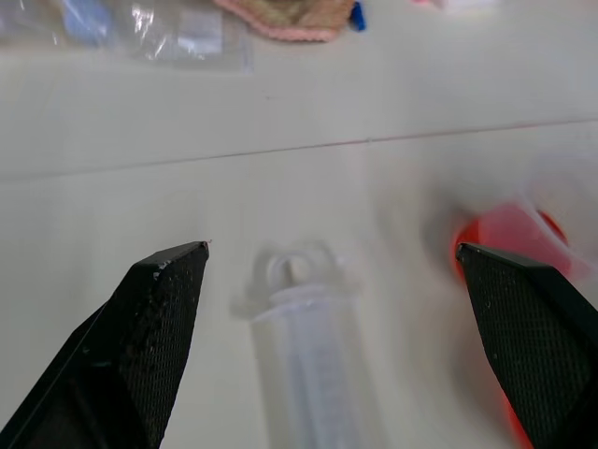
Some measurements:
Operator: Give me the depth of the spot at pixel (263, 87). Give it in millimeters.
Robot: 334 millimeters
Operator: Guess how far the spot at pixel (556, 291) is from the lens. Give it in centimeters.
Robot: 6.8 centimeters
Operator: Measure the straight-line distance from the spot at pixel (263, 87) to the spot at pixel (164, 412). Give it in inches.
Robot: 12.2 inches
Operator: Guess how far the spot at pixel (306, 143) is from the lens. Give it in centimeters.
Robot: 30.9 centimeters
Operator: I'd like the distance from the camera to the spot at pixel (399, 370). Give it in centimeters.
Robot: 22.9 centimeters
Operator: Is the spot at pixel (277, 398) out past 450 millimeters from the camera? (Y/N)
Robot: N
